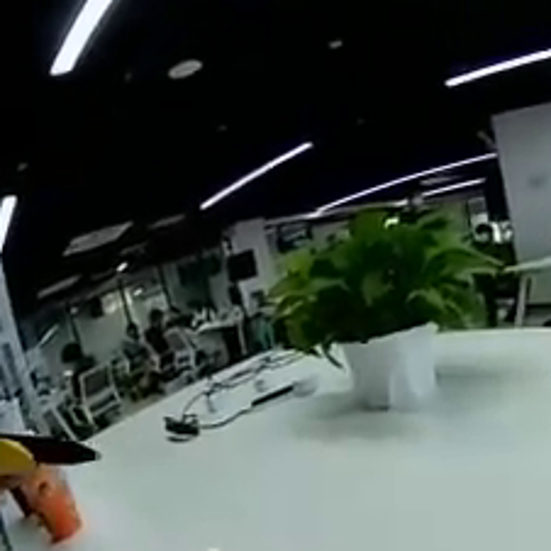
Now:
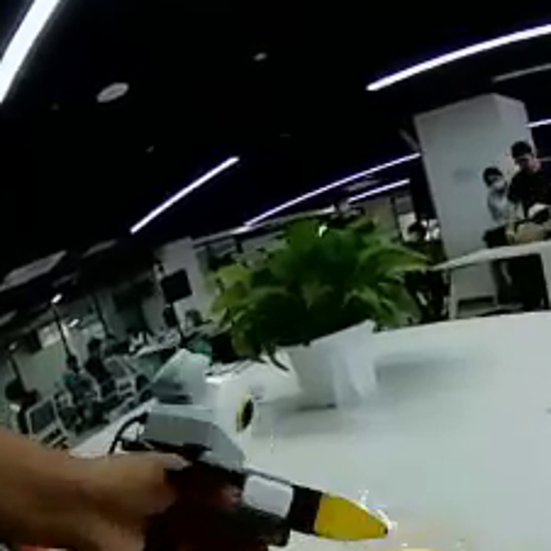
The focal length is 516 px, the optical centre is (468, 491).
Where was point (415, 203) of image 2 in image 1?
[489, 203]
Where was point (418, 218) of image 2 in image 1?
[489, 219]
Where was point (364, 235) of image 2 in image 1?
[434, 231]
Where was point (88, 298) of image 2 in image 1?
[154, 269]
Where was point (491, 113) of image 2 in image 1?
out of view
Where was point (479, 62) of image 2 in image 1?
out of view
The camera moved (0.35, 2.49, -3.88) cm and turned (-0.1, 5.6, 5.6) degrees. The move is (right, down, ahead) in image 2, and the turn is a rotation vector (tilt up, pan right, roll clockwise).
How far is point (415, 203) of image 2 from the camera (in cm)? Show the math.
Match in image 1: (489, 203)
Lens distortion: too large to triangulate
Estimated depth ~ 512.0 cm
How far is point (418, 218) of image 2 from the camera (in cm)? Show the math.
Match in image 1: (489, 219)
Lens distortion: too large to triangulate
Estimated depth ~ 517.7 cm
